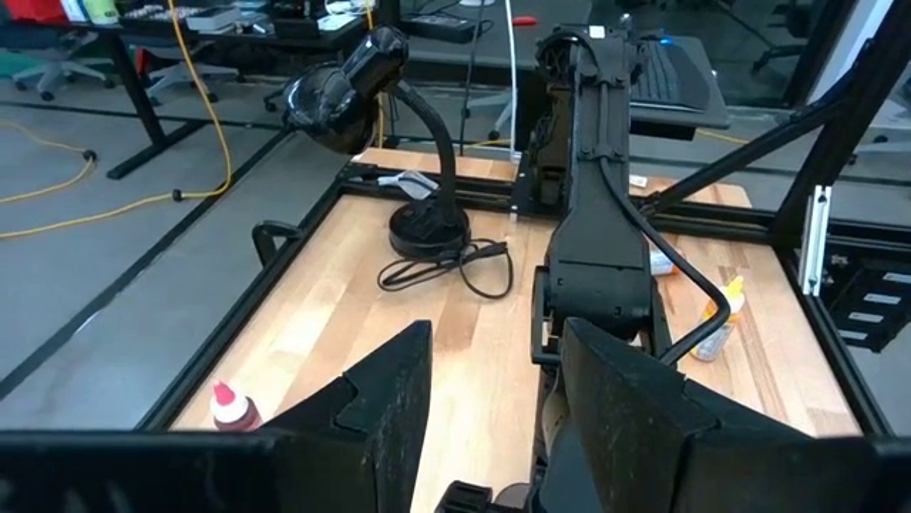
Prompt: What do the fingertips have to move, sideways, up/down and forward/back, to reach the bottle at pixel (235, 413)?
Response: 20.6 centimetres to the left / 20.5 centimetres down / 23.2 centimetres forward

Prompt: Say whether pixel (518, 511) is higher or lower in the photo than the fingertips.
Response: lower

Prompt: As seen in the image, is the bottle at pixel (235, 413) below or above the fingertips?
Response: below

